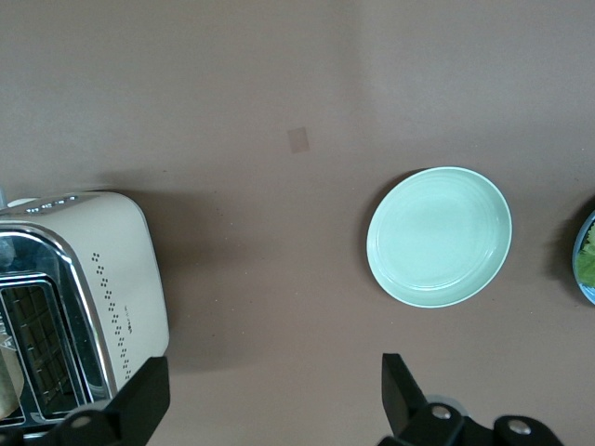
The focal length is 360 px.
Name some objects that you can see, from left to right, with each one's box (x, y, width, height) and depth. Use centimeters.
white toaster: [0, 192, 168, 238]; 31.5 cm
mint green plate: [367, 167, 145, 141]; 49.9 cm

